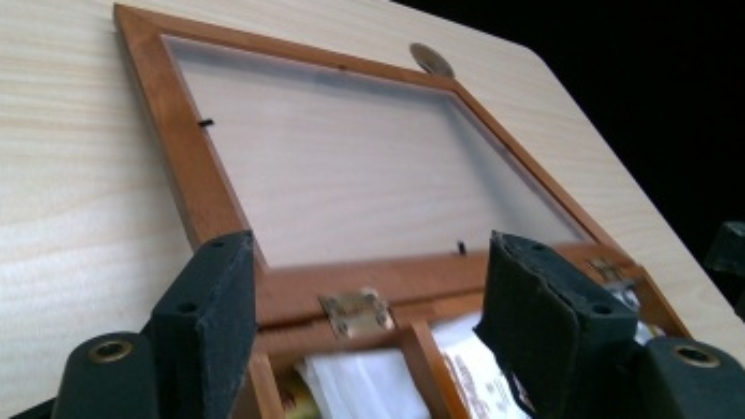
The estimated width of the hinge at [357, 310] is 1.4 cm.
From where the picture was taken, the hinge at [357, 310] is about 15.4 cm away.
